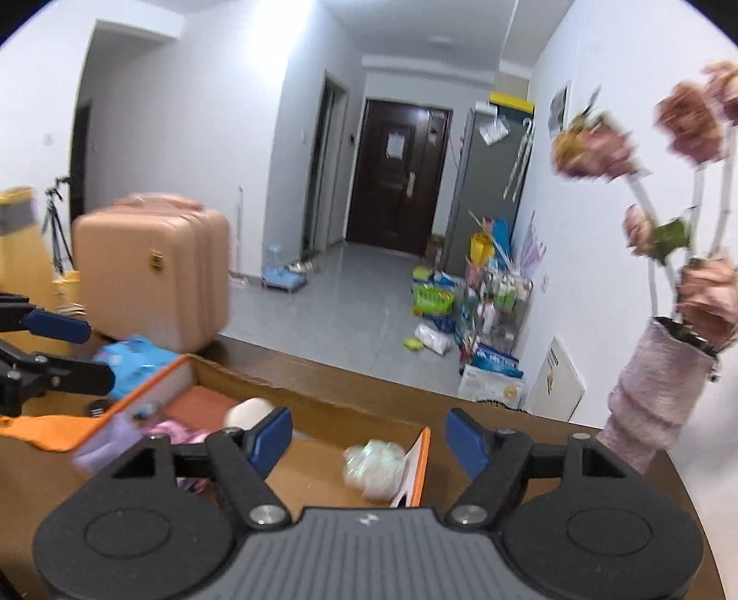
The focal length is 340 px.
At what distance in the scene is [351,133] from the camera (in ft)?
12.562

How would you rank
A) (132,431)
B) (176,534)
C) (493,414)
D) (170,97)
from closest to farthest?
(176,534) < (132,431) < (493,414) < (170,97)

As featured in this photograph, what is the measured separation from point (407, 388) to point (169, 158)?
3.186 meters

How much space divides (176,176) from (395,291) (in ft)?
7.681

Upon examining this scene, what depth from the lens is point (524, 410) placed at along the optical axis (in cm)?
141.1

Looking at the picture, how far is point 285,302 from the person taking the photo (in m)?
2.637

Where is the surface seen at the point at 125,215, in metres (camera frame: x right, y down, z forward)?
(-0.386, -0.185, 0.416)

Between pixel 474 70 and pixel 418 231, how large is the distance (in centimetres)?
233.0

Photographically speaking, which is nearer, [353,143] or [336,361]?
[336,361]

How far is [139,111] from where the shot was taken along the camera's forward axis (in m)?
2.306

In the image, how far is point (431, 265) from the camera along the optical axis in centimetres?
421.4

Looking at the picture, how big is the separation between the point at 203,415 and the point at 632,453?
1.876ft

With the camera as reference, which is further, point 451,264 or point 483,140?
point 451,264

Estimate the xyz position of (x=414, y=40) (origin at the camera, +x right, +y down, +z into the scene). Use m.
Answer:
(0.481, -3.145, 2.666)

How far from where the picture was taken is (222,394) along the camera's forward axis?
1.358 feet

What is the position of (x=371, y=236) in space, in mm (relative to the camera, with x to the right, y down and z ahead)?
(18, -1324, 4556)

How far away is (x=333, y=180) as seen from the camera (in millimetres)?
3694

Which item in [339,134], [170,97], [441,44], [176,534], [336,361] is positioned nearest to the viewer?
[176,534]

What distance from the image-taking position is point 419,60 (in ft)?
10.576

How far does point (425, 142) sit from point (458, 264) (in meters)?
2.158

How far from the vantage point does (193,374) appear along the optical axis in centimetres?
42.2

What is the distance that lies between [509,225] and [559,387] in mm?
1871

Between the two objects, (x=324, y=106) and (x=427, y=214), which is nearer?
(x=324, y=106)
